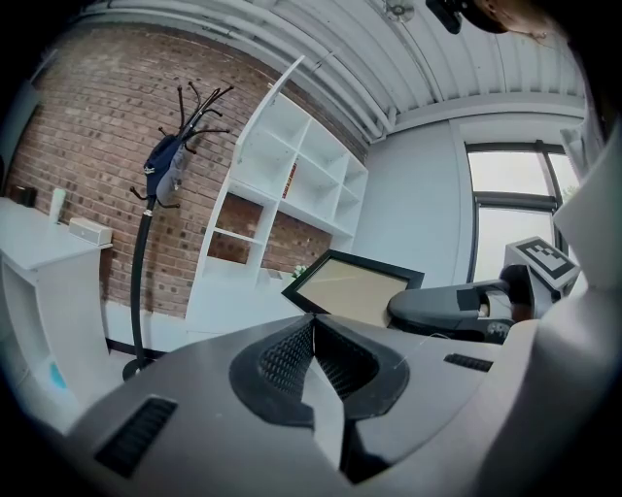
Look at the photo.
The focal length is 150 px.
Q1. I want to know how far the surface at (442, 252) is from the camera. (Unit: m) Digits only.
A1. 0.976

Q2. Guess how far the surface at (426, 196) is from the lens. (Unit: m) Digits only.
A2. 1.161

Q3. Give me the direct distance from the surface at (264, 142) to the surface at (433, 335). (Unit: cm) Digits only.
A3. 106.6

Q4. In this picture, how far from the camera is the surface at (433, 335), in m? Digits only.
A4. 0.093

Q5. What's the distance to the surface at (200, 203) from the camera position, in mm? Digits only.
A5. 801

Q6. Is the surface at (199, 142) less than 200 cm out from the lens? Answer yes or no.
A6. Yes.

